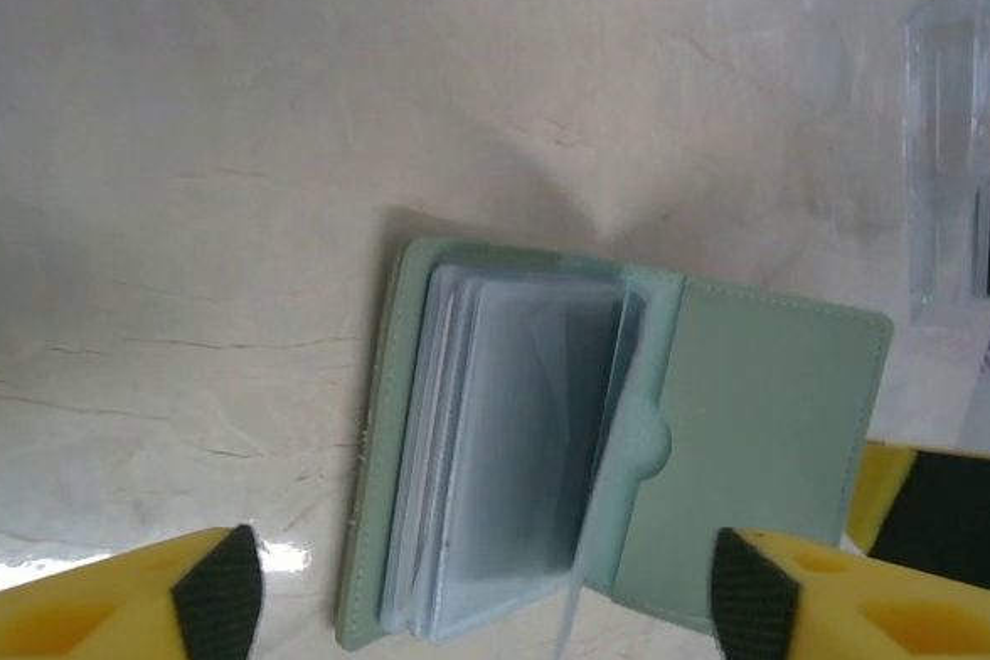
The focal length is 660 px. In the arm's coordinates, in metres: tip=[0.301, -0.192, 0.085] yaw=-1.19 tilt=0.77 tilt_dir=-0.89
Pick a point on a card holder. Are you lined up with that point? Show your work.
Card holder: pixel (625, 445)
Where the gripper would land if lowered straight down: (266, 422)
Error right in the picture ≈ 0.094 m
Error up in the picture ≈ -0.027 m
Picture right, in the arm's axes = (cos(yaw), sin(yaw)) = (cos(-1.19), sin(-1.19)) = (0.372, -0.928)
Picture up, in the arm's axes = (-sin(yaw), cos(yaw)) = (0.928, 0.372)
Move = error right × picture right + error up × picture up = 0.094 × (0.372, -0.928) + (-0.027) × (0.928, 0.372) = (0.010, -0.097) m
New position = tip + move = (0.301, -0.192) + (0.010, -0.097) = (0.311, -0.289) m
Length of the move = √(0.010² + (-0.097)²) = 0.098 m
Lined up (within 0.02 m)? 0.098 ≥ 0.02, so no
